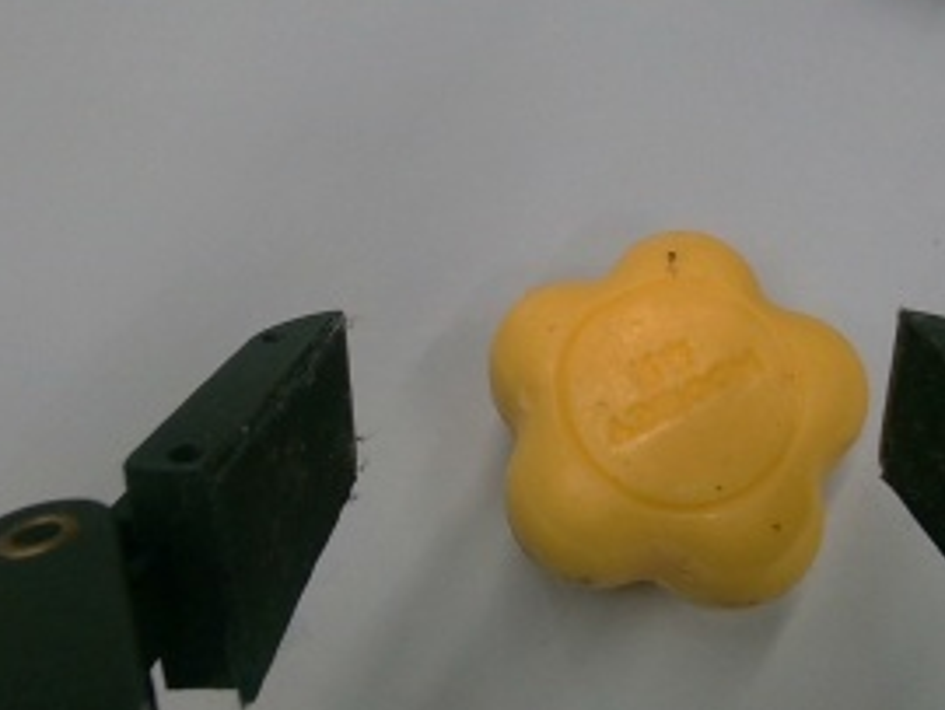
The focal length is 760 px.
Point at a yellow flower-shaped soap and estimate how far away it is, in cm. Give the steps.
Position in the image: (680, 393)
Edge pixels: (496, 386), (849, 441)
Apparent span = √((849 − 496)² + (441 − 386)²) = 357 px
Physical span ≈ 5.8 cm
Distance from the camera = focal length × physical span ÷ apparent span = 760 × 5.8 ÷ 357 = 12.3 cm
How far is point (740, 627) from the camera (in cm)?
13.7
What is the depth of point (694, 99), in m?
0.188
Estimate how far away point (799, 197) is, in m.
0.175
